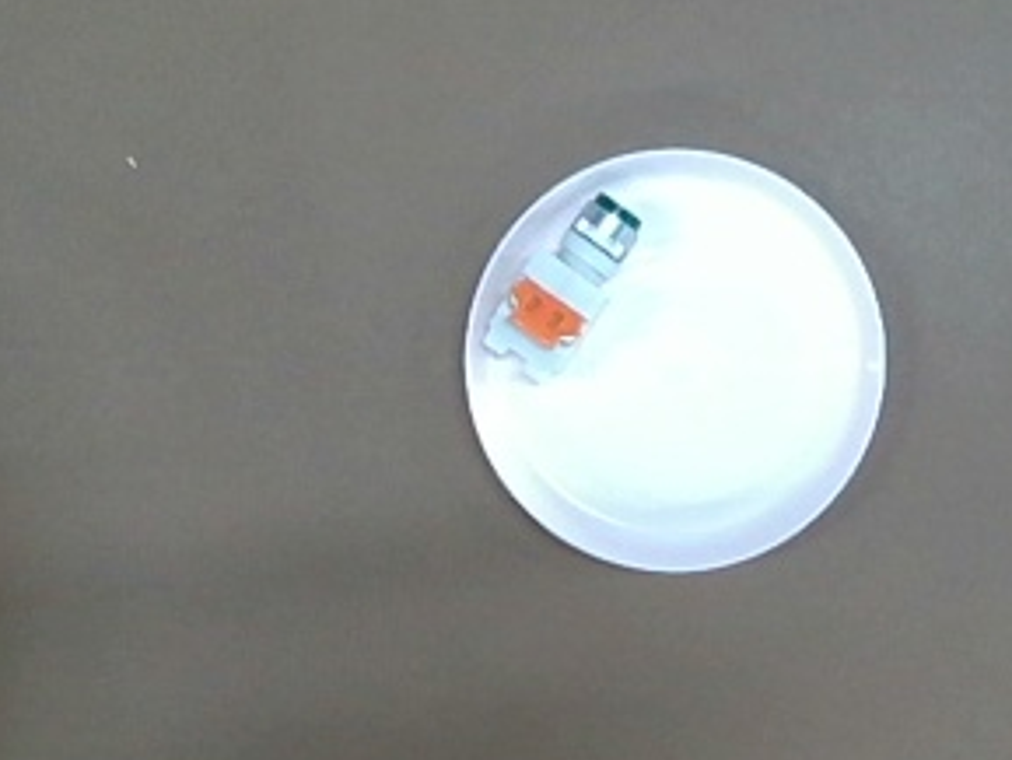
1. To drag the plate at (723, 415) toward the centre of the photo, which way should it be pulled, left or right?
left
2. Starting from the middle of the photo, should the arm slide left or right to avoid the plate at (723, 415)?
left
